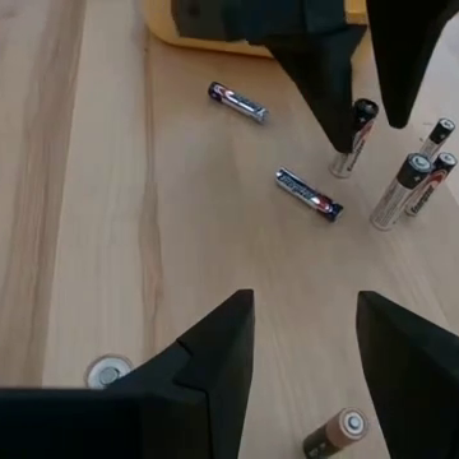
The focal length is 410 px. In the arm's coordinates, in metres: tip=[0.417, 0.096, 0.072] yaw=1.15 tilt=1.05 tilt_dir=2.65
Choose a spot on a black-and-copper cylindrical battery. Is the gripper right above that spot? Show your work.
Black-and-copper cylindrical battery: pixel (344, 429)
Spot straight below the gripper: (270, 395)
Error right in the image ≈ 0.019 m
Error up in the image ≈ -0.021 m
Image right, in the arm's axes = (cos(yaw), sin(yaw)) = (cos(1.15), sin(1.15)) = (0.408, 0.913)
Image up, in the arm's axes = (-sin(yaw), cos(yaw)) = (-0.913, 0.408)
Move = error right × image right + error up × image up = 0.019 × (0.408, 0.913) + (-0.021) × (-0.913, 0.408) = (0.027, 0.009) m
Goal = tip + move = (0.417, 0.096) + (0.027, 0.009) = (0.444, 0.105) m
Distance to move = √(0.027² + 0.009²) = 0.028 m
Lined up (within 0.02 m)? 0.028 ≥ 0.02, so no
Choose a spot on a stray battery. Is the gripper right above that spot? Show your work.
Stray battery: pixel (225, 96)
Spot straight below the gripper: (270, 395)
Error right in the image ≈ -0.033 m
Error up in the image ≈ 0.187 m
Image right, in the arm's axes = (cos(yaw), sin(yaw)) = (cos(1.15), sin(1.15)) = (0.408, 0.913)
Image up, in the arm's axes = (-sin(yaw), cos(yaw)) = (-0.913, 0.408)
Move = error right × image right + error up × image up = -0.033 × (0.408, 0.913) + 0.187 × (-0.913, 0.408) = (-0.184, 0.046) m
Goal = tip + move = (0.417, 0.096) + (-0.184, 0.046) = (0.233, 0.142) m
Distance to move = √((-0.184)² + 0.046²) = 0.190 m
Lined up (within 0.02 m)? 0.190 ≥ 0.02, so no
